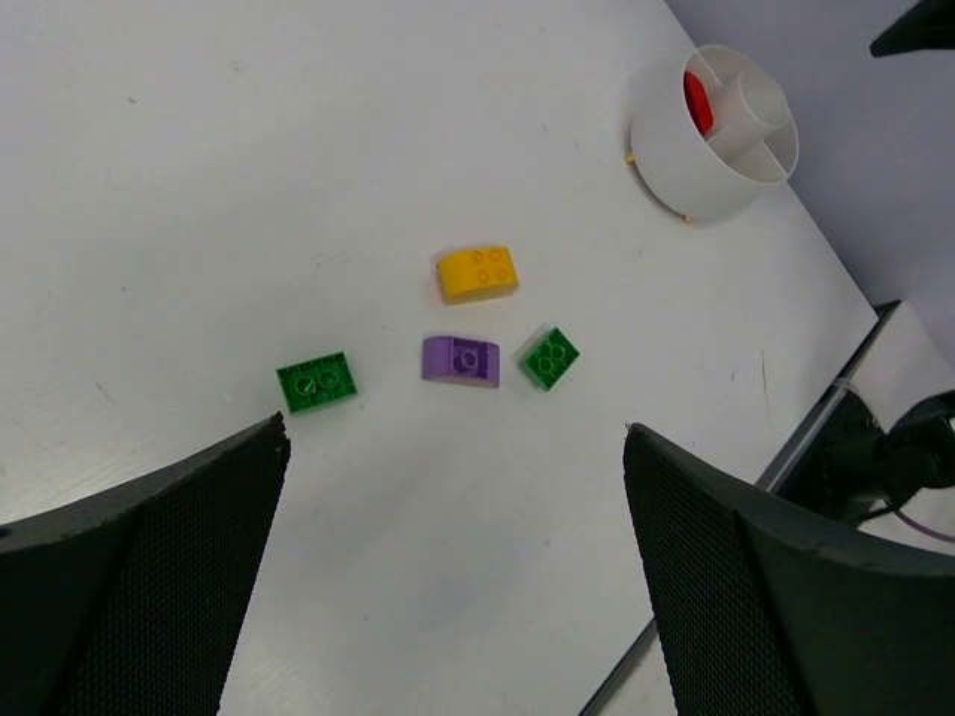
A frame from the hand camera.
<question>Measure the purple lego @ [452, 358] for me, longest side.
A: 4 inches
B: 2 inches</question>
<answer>B</answer>
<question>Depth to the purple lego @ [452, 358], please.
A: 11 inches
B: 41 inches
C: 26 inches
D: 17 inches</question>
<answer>D</answer>
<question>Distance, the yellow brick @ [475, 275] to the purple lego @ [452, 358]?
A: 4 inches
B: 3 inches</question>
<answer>B</answer>
